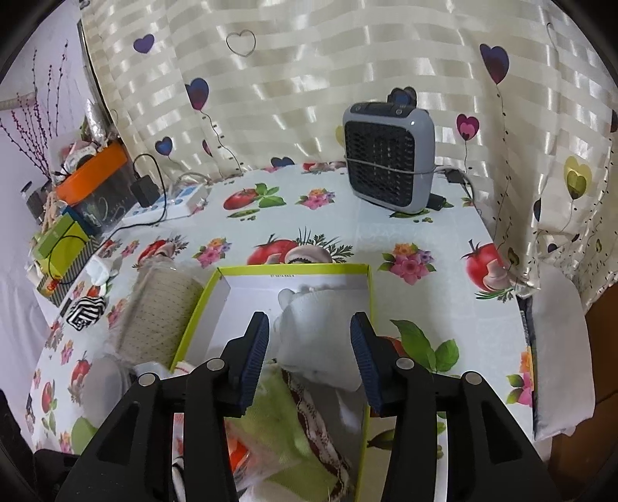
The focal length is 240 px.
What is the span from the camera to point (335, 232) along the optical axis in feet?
0.93

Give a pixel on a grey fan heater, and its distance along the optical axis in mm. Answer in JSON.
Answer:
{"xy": [390, 155], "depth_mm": 230}

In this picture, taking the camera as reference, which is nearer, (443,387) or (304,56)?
(443,387)

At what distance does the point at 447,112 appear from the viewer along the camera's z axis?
0.928 ft

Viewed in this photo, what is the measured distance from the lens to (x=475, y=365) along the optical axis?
0.14m

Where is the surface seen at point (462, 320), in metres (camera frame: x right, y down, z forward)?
(0.133, 0.052, 0.168)

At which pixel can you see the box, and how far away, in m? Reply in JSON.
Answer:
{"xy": [294, 268], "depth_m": 0.211}

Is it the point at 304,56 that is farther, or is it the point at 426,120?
the point at 304,56

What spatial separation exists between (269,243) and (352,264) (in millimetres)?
129

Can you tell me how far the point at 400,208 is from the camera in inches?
10.56

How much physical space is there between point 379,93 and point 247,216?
28.7 centimetres

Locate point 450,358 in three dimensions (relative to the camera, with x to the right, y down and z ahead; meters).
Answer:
(0.112, 0.077, 0.150)

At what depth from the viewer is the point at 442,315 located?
0.18 m

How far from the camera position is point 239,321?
214 mm

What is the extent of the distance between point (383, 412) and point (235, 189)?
0.44 metres

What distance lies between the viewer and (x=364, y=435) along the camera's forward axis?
0.350ft

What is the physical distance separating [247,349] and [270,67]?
39.8 centimetres

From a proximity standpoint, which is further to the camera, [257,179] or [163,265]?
[257,179]

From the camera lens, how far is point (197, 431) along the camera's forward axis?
0.05 m
